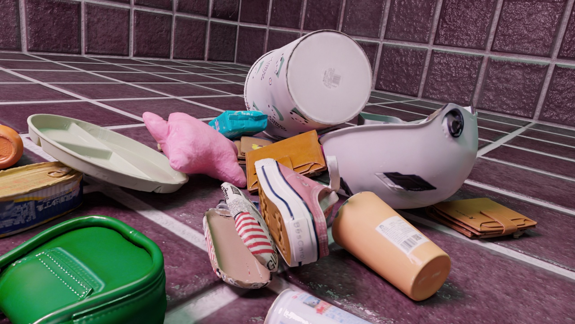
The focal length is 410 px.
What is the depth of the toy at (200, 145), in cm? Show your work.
Endpoints: (143, 113), (245, 185)
True span: about 20.6 cm
Span in pixels = sqrt((245 - 143)^2 + (185 - 113)^2) = 125 px
Distance from the camera = focal length * true span / span in pixels = 410 * 20.6 / 125 = 67.6 cm
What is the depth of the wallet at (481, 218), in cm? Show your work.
Endpoints: (426, 208), (536, 223)
True span: about 17.6 cm
Span in pixels = sqrt((536 - 426)^2 + (223 - 208)^2) = 111 px
Distance from the camera = focal length * true span / span in pixels = 410 * 17.6 / 111 = 65.0 cm
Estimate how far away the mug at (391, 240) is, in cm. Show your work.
Endpoints: (340, 206), (439, 288)
True span: about 14.5 cm
Span in pixels = sqrt((439 - 340)^2 + (288 - 206)^2) = 129 px
Distance from the camera = focal length * true span / span in pixels = 410 * 14.5 / 129 = 46.1 cm
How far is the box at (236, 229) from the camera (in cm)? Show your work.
Endpoints: (221, 183), (265, 286)
True span: about 12.4 cm
Span in pixels = sqrt((265 - 221)^2 + (286 - 183)^2) = 112 px
Distance from the camera = focal length * true span / span in pixels = 410 * 12.4 / 112 = 45.4 cm
